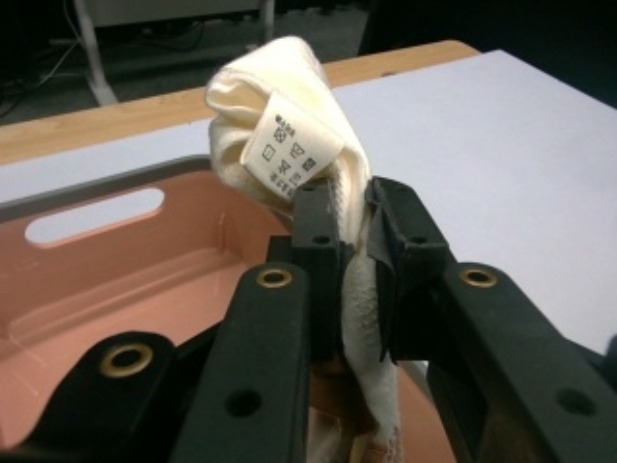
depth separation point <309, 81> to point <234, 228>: 21.8 cm
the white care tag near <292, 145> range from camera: 10.3 cm
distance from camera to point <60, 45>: 194.6 cm
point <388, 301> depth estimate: 8.4 cm
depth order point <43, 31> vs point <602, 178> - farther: Point <43, 31>
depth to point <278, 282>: 7.6 cm
